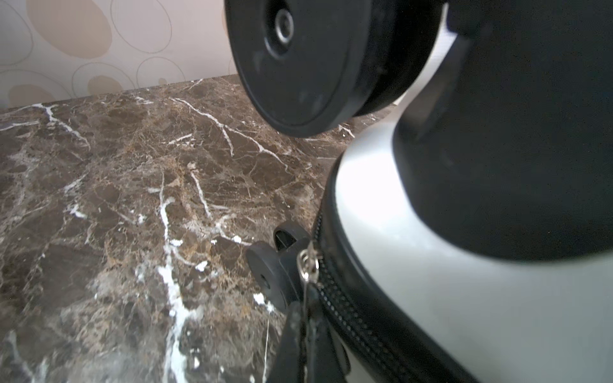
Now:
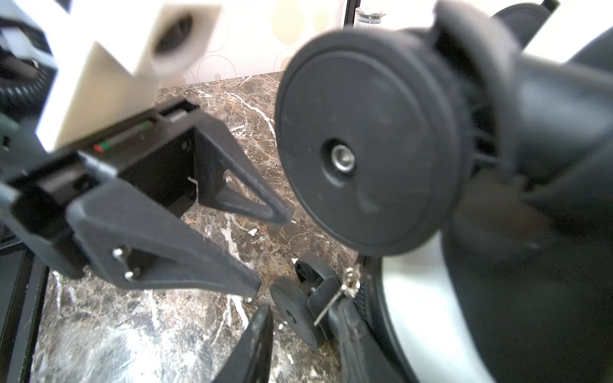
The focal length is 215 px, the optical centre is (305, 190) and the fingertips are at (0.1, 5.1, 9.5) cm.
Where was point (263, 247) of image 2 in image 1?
[215, 284]
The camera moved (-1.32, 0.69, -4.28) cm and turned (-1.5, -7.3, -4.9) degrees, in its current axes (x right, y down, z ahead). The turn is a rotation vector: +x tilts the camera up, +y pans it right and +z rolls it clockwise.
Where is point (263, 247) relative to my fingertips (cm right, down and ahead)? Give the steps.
In image 1: (215, 284)
Lens distortion: small
With the camera's turn undone = (215, 284) rotated by (1.5, 7.3, 4.9) degrees = (240, 267)
Shift in x = 240 - 263 = -23 px
Pixels from centre = 240 - 305 = -65 px
Depth = (focal length * move right - pixels from centre * move ahead) / shift = (215 * (-1.32) - (-65) * (-4.28)) / (-23) = (-283.8 - 278.2) / (-23) = -562 / (-23) = 24.4 cm
Right of the camera ≈ -4.8 cm
Down from the camera ≈ 6.0 cm
From the fingertips = (right, down, depth) - fingertips = (-4.8, 6.0, 24.4) - (0.1, 5.1, 9.5) = (-4.9, 0.9, 14.9) cm
Between the fingers? no
